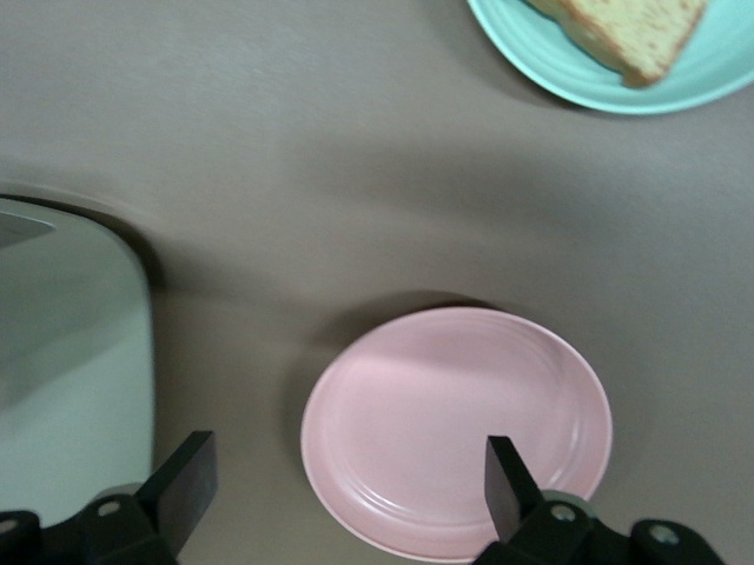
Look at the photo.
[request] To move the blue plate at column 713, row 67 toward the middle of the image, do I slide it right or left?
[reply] Left
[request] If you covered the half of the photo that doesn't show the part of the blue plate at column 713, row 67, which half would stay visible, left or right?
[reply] Right
